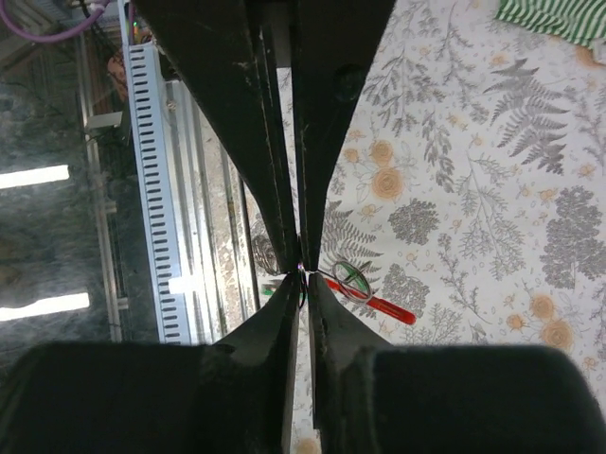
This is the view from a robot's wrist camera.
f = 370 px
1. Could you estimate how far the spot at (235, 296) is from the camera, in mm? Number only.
475
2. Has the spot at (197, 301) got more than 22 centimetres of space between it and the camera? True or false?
true
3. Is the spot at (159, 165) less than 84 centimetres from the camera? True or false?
true
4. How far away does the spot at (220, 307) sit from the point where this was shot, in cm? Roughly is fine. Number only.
48
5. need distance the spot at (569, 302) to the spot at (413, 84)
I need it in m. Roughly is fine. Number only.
0.34
